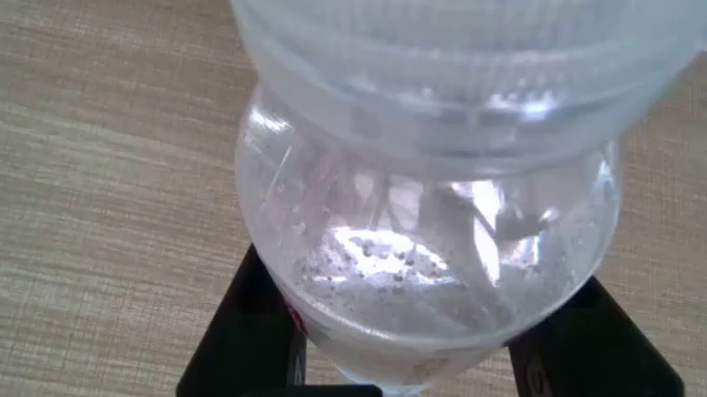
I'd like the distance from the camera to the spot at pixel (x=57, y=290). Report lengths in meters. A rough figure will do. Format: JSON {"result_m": 0.20}
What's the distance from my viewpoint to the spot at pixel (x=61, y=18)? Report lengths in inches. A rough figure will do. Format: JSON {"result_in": 9}
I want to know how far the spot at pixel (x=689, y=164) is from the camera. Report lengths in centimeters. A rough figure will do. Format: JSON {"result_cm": 25}
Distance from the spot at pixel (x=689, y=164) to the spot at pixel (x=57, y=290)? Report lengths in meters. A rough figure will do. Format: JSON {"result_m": 0.35}
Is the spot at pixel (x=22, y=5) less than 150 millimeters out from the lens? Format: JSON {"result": false}
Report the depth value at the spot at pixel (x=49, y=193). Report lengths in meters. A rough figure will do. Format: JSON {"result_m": 0.21}
